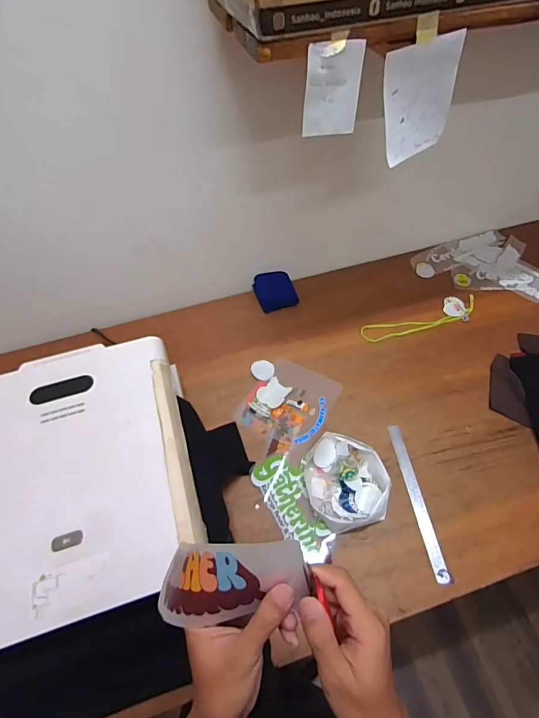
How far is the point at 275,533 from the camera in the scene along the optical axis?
771 millimetres

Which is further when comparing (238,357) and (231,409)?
(238,357)

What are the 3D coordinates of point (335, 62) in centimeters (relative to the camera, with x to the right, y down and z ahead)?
(8.9, -38.2, 53.5)

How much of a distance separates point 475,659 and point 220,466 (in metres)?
1.183

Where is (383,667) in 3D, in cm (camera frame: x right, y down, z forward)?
(8.5, 22.8, 26.9)

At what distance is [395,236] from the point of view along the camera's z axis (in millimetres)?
1220

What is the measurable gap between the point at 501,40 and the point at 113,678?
5.326 ft

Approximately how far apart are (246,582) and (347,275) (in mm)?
1042

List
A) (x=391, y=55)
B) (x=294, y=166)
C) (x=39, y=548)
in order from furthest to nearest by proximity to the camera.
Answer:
(x=294, y=166) > (x=39, y=548) > (x=391, y=55)

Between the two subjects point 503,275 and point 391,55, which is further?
point 503,275

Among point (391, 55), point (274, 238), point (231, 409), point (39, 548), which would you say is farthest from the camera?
point (274, 238)

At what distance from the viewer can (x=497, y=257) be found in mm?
1225

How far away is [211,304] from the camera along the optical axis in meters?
1.192

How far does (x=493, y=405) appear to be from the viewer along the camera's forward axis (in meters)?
0.910

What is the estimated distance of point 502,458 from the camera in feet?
2.715

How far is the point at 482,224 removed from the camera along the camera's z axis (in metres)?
1.270

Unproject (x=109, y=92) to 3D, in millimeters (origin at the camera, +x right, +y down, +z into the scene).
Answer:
(-300, -503, 808)

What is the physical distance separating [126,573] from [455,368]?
0.846 m

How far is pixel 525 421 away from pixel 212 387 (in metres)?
0.755

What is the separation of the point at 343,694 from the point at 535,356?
0.989 m

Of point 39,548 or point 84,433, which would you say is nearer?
point 39,548

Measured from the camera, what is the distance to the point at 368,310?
1.120 metres

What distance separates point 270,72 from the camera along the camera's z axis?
2.964ft
